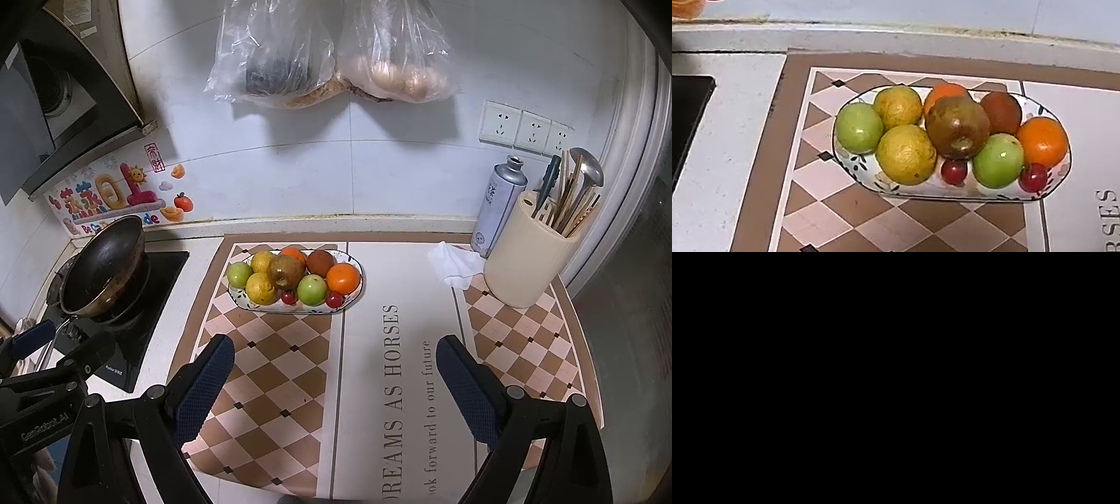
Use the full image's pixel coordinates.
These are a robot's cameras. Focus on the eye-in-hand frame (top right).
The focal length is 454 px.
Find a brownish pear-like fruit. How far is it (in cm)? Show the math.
Position in the image: (956, 125)
Opposite edges: (955, 95), (959, 159)
Size in pixels = sqrt((959 - 955)^2 + (159 - 95)^2) = 64 px
True size ≈ 6.2 cm
Depth = focal length * true size / size in pixels = 454 * 6.2 / 64 = 44.0 cm
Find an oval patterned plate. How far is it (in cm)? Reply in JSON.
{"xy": [988, 191], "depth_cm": 46.7}
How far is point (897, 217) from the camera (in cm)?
46.8
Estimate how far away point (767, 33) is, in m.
0.62
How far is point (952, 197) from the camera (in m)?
0.45
